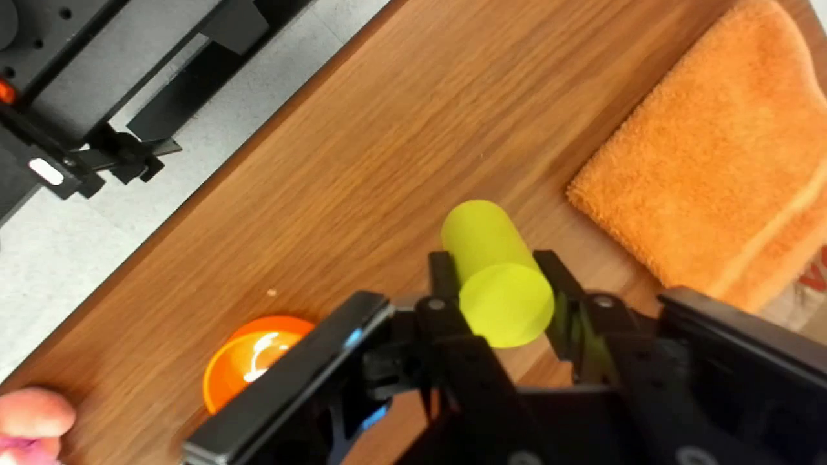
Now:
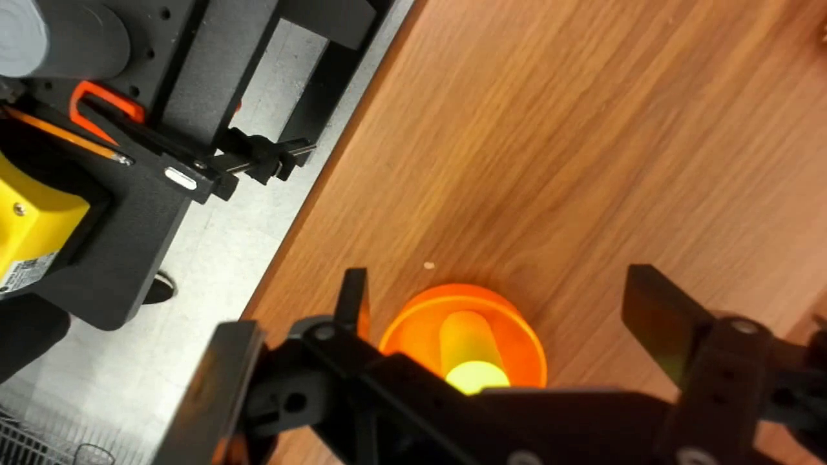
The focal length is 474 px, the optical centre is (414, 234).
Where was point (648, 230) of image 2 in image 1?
hidden
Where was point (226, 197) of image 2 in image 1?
[88, 196]
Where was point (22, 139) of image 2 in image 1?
out of view
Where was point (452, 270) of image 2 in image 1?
[290, 301]
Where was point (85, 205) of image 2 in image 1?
out of view
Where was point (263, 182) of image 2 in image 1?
[126, 182]
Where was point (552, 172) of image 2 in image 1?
[383, 239]
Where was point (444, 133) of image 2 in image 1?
[307, 191]
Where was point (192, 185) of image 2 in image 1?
[58, 181]
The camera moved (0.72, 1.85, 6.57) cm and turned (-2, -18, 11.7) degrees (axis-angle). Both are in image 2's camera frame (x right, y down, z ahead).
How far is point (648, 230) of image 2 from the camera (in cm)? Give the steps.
In image 1: hidden, so can't triangulate
Depth: about 25.0 cm
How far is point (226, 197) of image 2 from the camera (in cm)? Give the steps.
In image 1: (88, 196)
Lens distortion: small
Corrected for the turn = (88, 196) rotated by (2, 18, -11.7) degrees = (270, 230)
Disparity in x = 270 - 226 = 44 px
Pixels from centre = 270 - 414 = -144 px
Depth = (focal length * move right - pixels from centre * move ahead) / disparity = (474 * 0.72 - (-144) * 6.57) / 44 = (341.28 - (-946.08)) / 44 = 1287.36 / 44 = 29.3 cm
